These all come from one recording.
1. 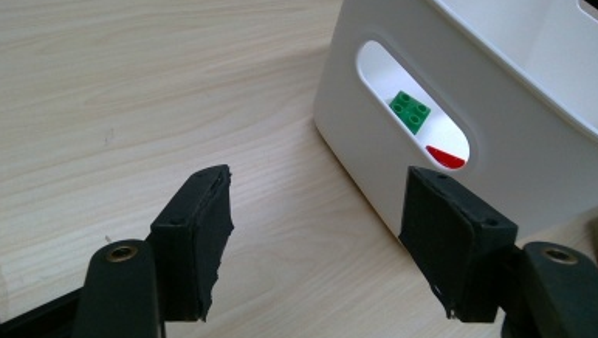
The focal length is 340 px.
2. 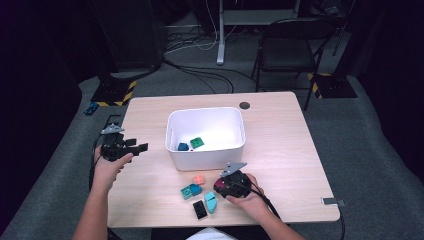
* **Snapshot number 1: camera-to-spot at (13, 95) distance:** 247mm
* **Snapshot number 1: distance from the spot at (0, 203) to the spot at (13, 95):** 93mm
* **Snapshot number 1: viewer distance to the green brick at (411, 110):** 294mm
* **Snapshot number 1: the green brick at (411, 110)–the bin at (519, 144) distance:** 164mm
